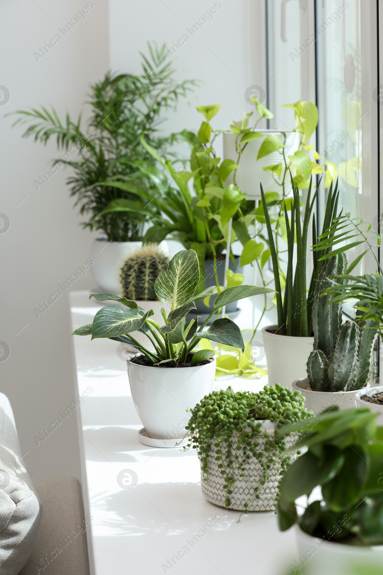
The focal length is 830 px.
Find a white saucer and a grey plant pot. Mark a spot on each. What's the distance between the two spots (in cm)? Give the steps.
White saucer: pixel (160, 441), depth ≈ 139.6 cm
Grey plant pot: pixel (325, 397), depth ≈ 132.8 cm
Gap across the image ≈ 27.9 cm
Depth gap = 139.6 - 132.8 = 6.8 cm
Distance = √(gap across the image² + depth gap²) = √(27.9² + 6.8²) = 28.7 cm
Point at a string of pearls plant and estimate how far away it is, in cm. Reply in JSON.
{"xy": [248, 427], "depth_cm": 115.4}
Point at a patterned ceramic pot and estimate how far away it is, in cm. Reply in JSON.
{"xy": [245, 482], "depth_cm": 116.2}
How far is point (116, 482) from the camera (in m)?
1.270
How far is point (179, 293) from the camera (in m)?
1.391
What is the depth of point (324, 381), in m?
1.357
